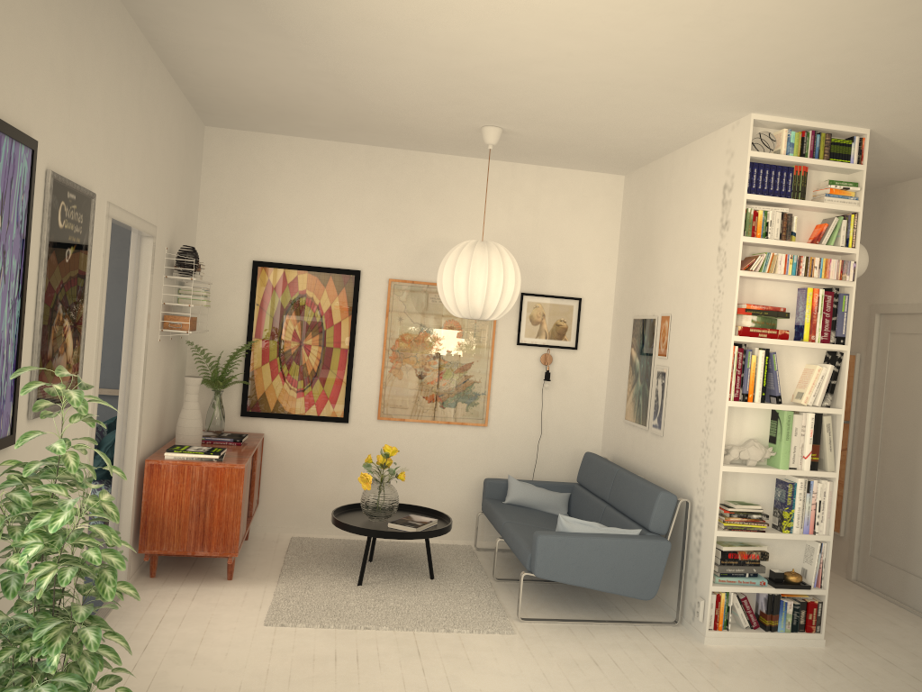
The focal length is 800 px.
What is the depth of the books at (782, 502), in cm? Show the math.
Edges: (786, 479), (781, 532)
Real size: about 30.4 cm
Size in the image = sqrt((786 - 781)^2 + (532 - 479)^2) = 53 px
Distance = focal length * real size / size in the image = 800 * 30.4 / 53 = 458.9 cm
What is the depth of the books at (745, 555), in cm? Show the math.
Edges: (715, 555), (769, 557)
Real size: about 30.4 cm
Size in the image = sqrt((769 - 715)^2 + (557 - 555)^2) = 54 px
Distance = focal length * real size / size in the image = 800 * 30.4 / 54 = 450.4 cm
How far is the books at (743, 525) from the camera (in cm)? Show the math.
Edges: (718, 524), (767, 527)
Real size: about 27.5 cm
Size in the image = sqrt((767 - 718)^2 + (527 - 524)^2) = 49 px
Distance = focal length * real size / size in the image = 800 * 27.5 / 49 = 449.0 cm
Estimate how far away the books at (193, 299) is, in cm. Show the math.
Edges: (177, 301), (209, 298)
Real size: about 21.4 cm
Size in the image = sqrt((209 - 177)^2 + (301 - 298)^2) = 32 px
Distance = focal length * real size / size in the image = 800 * 21.4 / 32 = 535.0 cm
